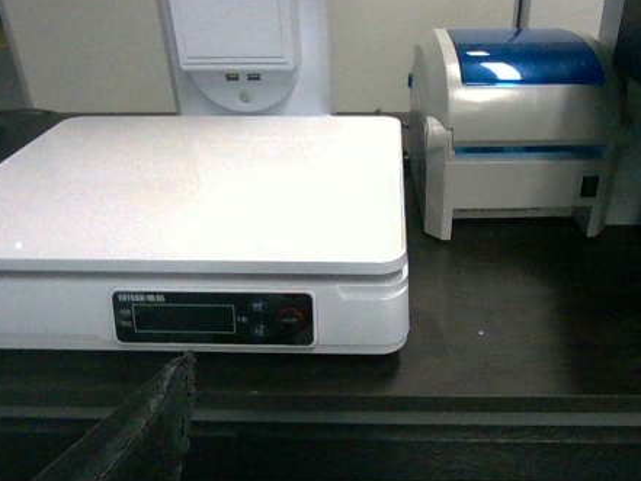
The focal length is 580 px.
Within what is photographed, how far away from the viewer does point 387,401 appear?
38.8cm

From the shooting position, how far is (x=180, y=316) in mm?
389

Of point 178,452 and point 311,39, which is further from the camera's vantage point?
point 311,39

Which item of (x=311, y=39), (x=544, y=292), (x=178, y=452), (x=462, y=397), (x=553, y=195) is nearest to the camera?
(x=178, y=452)

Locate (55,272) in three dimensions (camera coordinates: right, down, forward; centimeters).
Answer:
(-17.0, 2.1, 39.4)

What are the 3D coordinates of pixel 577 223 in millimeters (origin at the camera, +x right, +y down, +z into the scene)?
(253, -17, 555)

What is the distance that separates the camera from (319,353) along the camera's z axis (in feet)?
1.293

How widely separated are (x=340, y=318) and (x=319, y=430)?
0.084m

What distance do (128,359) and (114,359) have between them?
0.034 feet

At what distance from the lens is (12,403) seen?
412 mm

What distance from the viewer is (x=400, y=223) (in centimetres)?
41.2

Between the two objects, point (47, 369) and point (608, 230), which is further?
point (608, 230)

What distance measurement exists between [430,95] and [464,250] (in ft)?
0.481

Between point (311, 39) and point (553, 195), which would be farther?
point (311, 39)

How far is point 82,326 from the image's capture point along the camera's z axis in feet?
1.332

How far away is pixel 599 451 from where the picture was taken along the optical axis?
1.307 ft

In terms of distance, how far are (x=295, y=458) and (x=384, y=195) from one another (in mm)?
203

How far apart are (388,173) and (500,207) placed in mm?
121

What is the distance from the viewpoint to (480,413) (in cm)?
39.0

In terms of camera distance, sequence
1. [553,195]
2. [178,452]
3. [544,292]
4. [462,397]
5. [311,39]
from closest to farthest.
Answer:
[178,452] → [462,397] → [544,292] → [553,195] → [311,39]

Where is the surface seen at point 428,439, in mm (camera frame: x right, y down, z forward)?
(75, 139, 402)

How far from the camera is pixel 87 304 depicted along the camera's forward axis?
0.398m

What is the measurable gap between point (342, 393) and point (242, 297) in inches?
3.64
